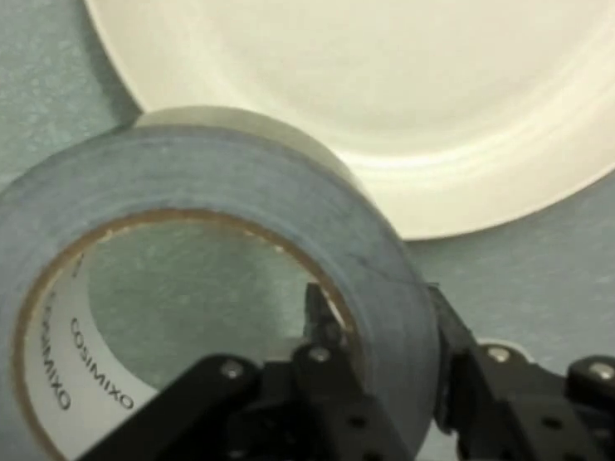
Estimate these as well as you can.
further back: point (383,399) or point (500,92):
Point (500,92)
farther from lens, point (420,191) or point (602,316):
Point (602,316)
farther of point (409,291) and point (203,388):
Point (409,291)
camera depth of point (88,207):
14 cm
